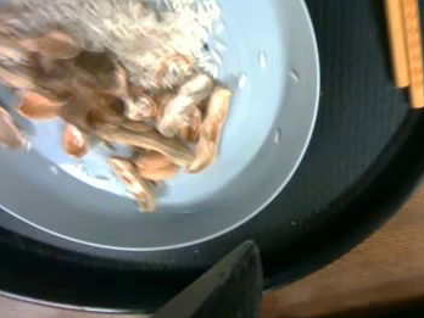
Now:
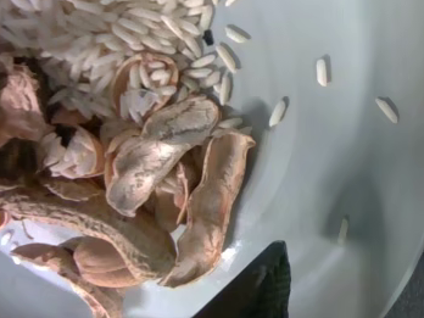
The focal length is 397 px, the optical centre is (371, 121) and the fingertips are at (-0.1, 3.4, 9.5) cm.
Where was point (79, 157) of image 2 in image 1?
[142, 108]
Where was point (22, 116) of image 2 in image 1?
[120, 88]
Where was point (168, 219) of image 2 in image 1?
[188, 141]
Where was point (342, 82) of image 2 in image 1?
[272, 64]
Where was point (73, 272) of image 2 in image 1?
[135, 171]
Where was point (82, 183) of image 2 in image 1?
[142, 123]
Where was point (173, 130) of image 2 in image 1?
[192, 91]
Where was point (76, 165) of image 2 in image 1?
[140, 112]
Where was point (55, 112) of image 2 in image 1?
[131, 86]
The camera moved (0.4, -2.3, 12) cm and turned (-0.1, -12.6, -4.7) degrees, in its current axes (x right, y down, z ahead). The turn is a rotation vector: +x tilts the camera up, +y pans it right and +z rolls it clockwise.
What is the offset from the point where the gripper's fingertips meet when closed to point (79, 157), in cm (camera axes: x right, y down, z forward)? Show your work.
Same point in image 1: (142, 108)
Lens distortion: small
With the camera's turn undone = (142, 108) rotated by (0.1, 12.6, 4.7) degrees = (248, 95)
Parallax in x = 248 − 79 = 169 px
Pixels from centre = 248 − 371 = -123 px
Depth = (focal length × move right − pixels from centre × move ahead) / parallax = (397 × 0.4 − (-123) × 12) / 169 = (158.8 − (-1476)) / 169 = 1634.8 / 169 = 9.7 cm
Right of the camera = (x − centre x) × depth / focal length = (79 − 371) × 9.7 / 397 = -7.1 cm
Down from the camera = (y − centre y) × depth / focal length = (157 − 121) × 9.7 / 397 = 0.9 cm
Offset = (right, down, depth) − fingertips = (-7.1, 0.9, 9.7) − (-0.1, 3.4, 9.5) = (-7.0, -2.5, 0.2) cm
Between the fingers? no
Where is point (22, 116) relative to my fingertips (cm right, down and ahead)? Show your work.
Same point in image 1: (120, 88)
Lens distortion: small
With the camera's turn undone = (120, 88) rotated by (0.1, 12.6, 4.7) degrees = (232, 76)
Parallax in x = 232 − 22 = 210 px
Pixels from centre = 232 − 371 = -139 px
Depth = (focal length × move right − pixels from centre × move ahead) / parallax = (397 × 0.4 − (-139) × 12) / 210 = (158.8 − (-1668)) / 210 = 1826.8 / 210 = 8.7 cm
Right of the camera = (x − centre x) × depth / focal length = (22 − 371) × 8.7 / 397 = -7.6 cm
Down from the camera = (y − centre y) × depth / focal length = (116 − 121) × 8.7 / 397 = -0.1 cm
Offset = (right, down, depth) − fingertips = (-7.6, -0.1, 8.7) − (-0.1, 3.4, 9.5) = (-7.5, -3.5, -0.8) cm
Between the fingers? no
